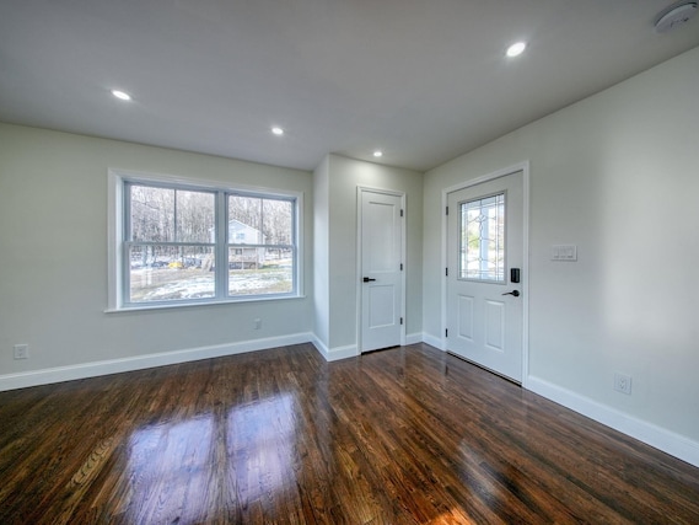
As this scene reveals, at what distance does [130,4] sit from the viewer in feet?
4.33

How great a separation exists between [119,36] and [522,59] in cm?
247

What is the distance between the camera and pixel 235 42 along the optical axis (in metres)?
1.53

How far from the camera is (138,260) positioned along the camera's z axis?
9.98 ft

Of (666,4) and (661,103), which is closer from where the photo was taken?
(666,4)

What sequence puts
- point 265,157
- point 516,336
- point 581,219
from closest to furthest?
1. point 581,219
2. point 516,336
3. point 265,157

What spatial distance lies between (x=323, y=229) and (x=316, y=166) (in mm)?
957

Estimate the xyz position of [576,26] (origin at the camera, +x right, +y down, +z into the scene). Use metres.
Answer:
(1.26, -1.31, 1.36)

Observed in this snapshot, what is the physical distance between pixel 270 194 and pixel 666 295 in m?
3.94

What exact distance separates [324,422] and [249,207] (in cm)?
282

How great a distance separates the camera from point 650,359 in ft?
5.49

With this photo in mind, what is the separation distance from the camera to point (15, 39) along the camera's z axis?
5.13 feet

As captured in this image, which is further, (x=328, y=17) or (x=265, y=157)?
(x=265, y=157)

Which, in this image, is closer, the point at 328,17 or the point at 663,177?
the point at 328,17

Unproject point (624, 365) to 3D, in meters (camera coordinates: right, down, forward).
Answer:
(2.01, 0.75, 1.78)

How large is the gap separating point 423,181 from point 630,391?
3014mm

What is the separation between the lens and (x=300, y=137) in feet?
8.78

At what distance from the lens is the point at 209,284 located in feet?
11.0

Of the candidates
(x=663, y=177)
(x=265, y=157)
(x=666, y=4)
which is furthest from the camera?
(x=265, y=157)

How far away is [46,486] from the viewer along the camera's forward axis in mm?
1449

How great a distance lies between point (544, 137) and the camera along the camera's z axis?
2.24 m

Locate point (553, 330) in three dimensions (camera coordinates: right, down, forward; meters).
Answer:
(1.82, 0.60, 2.19)

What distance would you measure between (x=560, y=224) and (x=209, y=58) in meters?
2.96
